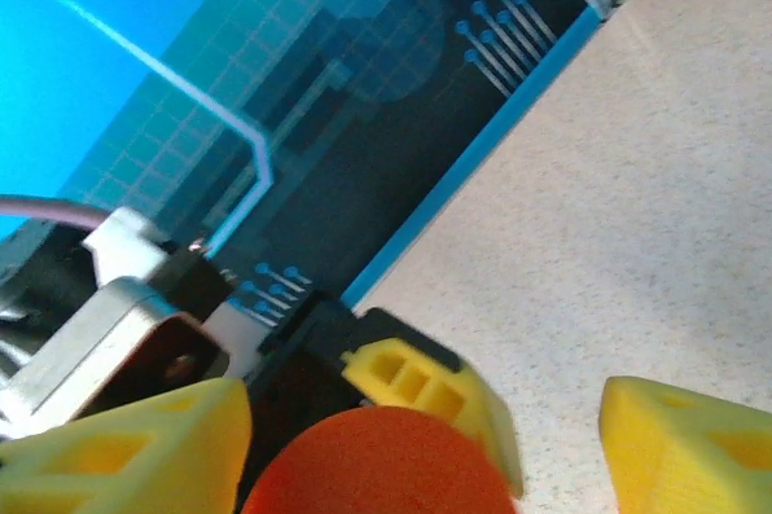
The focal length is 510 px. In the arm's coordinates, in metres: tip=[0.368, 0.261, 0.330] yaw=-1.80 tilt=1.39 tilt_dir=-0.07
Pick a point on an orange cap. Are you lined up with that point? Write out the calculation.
Orange cap: pixel (376, 477)
Going straight down, the gripper lands at: (428, 405)
Error right in the image: about -0.010 m
Error up in the image: about -0.011 m
Image right, in the arm's axes = (cos(yaw), sin(yaw)) = (cos(-1.80), sin(-1.80)) = (-0.227, -0.974)
Image up, in the arm's axes = (-sin(yaw), cos(yaw)) = (0.974, -0.227)
Move = error right * image right + error up * image up = -0.010 * (-0.227, -0.974) + (-0.011) * (0.974, -0.227) = (-0.008, 0.012) m
New position = tip + move = (0.368, 0.261) + (-0.008, 0.012) = (0.360, 0.273) m
Length of the move = sqrt((-0.008)^2 + 0.012^2) = 0.014 m
Lined up (within 0.02 m)? 0.014 < 0.02, so yes
